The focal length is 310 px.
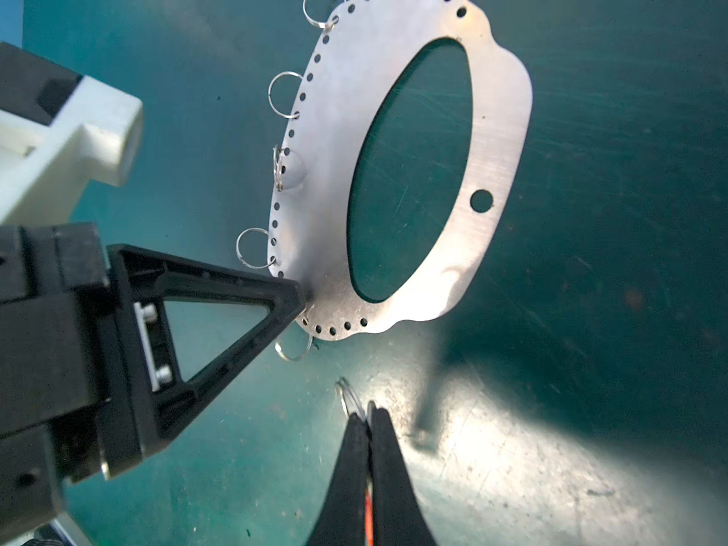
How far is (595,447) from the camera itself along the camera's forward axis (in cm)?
11.1

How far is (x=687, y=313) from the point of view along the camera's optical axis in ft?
0.319

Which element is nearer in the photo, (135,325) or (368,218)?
(135,325)

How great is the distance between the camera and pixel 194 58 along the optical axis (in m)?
0.215

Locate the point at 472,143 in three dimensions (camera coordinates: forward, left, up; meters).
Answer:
(0.125, -0.045, 0.051)

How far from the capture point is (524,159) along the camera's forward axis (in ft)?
0.381

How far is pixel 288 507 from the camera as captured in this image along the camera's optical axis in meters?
0.184

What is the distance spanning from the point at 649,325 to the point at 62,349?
166 millimetres

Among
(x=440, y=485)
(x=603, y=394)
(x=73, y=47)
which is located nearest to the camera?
(x=603, y=394)

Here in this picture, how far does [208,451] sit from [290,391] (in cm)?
9.0

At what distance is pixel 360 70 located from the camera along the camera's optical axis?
0.148m

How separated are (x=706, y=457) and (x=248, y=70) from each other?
0.872 feet

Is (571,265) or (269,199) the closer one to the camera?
(571,265)

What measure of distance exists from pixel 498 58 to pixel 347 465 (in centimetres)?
14.3

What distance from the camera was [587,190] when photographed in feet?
0.352

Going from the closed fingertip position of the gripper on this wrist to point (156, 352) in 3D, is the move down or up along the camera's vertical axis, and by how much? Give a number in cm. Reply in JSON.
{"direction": "up", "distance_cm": 2.1}

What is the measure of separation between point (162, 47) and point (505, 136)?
0.904 ft

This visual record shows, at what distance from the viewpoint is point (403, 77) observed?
138 mm

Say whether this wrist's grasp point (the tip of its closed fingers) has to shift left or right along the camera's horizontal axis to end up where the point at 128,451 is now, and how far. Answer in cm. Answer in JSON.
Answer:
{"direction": "left", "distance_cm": 6.1}

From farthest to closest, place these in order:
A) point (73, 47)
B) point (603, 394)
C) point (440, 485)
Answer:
point (73, 47)
point (440, 485)
point (603, 394)

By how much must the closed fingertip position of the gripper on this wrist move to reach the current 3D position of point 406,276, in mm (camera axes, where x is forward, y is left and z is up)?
(44, -21, 42)

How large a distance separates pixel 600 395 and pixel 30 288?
16.8 cm

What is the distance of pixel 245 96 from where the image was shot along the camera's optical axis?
0.624 ft

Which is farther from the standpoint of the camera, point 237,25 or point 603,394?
point 237,25

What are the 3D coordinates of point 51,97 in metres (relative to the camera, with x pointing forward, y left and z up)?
(0.099, 0.105, 0.055)

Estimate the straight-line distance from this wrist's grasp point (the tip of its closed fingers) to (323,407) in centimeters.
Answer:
7.7

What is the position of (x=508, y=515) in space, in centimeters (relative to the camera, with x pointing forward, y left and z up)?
(12.7, -5.6, -8.8)
